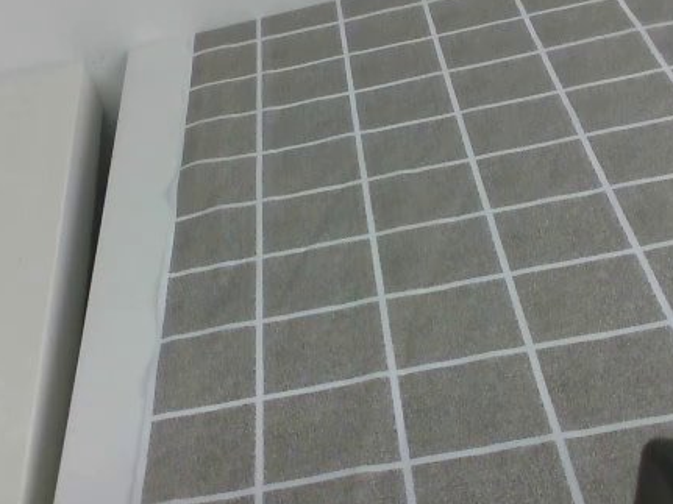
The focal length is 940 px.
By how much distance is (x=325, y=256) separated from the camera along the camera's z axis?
392 mm

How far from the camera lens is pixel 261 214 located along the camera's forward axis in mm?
424

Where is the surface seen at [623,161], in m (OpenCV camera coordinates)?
(0.121, -0.038, 0.400)

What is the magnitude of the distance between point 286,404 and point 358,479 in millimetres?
44

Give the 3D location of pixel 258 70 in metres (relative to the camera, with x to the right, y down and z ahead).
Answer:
(-0.043, -0.100, 0.524)

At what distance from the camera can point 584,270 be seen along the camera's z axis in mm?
356

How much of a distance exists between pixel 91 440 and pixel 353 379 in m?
0.10

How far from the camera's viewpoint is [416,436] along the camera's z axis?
0.31 m

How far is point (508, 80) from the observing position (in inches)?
18.35

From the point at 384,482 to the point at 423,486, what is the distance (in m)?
0.01

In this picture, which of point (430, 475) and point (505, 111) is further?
point (505, 111)

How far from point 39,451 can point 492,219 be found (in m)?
0.20

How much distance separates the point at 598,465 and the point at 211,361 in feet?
0.48

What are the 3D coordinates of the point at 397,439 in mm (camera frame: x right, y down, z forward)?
(20, 63, 313)

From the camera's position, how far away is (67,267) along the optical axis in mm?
430

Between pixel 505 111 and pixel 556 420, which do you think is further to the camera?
pixel 505 111

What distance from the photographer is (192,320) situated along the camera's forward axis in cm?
37.9

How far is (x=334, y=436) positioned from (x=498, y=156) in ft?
0.53

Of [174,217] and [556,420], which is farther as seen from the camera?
[174,217]

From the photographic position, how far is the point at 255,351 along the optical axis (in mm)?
358

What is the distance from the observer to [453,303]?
35.6 centimetres
